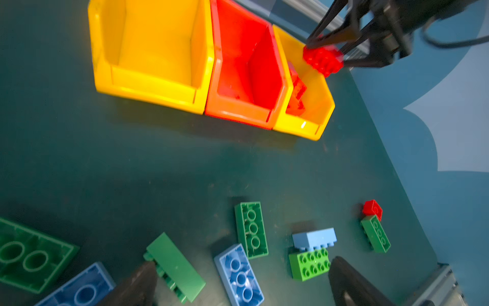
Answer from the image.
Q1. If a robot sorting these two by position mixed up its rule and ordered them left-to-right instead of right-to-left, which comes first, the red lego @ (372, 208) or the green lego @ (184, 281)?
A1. The green lego.

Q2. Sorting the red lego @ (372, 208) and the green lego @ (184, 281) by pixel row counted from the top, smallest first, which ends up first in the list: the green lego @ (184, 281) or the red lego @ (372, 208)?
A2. The red lego.

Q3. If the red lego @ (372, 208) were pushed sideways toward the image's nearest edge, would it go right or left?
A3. Right.

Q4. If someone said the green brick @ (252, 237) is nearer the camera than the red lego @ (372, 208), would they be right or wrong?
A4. Right.

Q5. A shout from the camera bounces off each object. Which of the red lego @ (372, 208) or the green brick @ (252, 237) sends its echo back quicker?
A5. The green brick.

